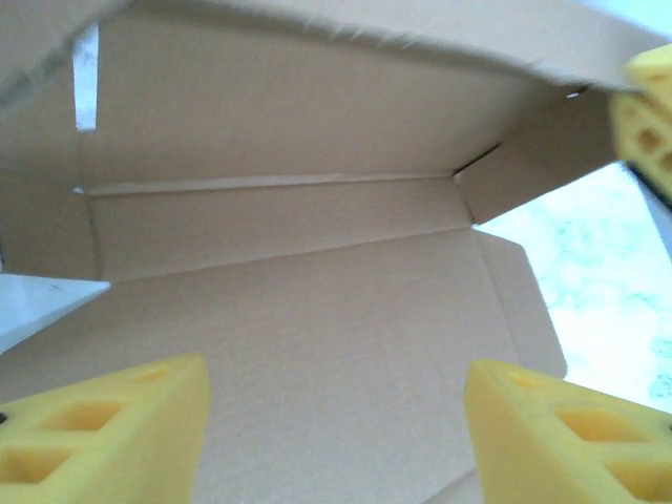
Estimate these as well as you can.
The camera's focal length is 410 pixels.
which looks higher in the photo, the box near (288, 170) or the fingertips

The box near (288, 170).

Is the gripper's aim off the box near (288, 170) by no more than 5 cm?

Yes.

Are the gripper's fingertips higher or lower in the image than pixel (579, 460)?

Higher.

